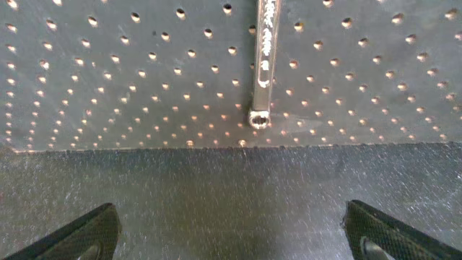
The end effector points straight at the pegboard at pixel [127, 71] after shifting 3.0 inches to the left and 1.5 inches up.
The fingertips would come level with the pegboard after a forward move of 3.6 inches.
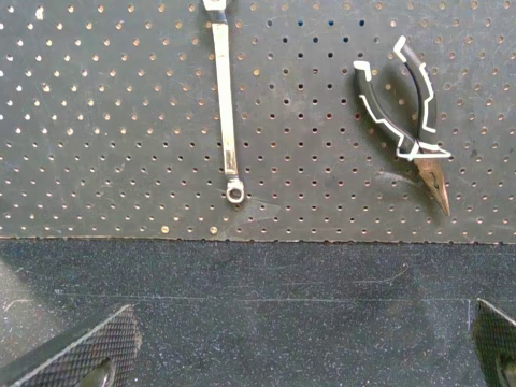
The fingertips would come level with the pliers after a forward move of 8.8 inches.
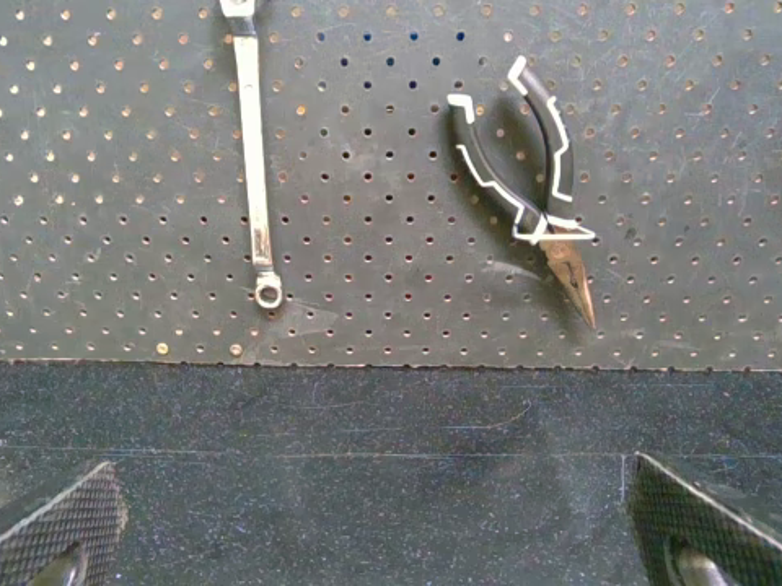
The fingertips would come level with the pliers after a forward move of 8.9 inches.
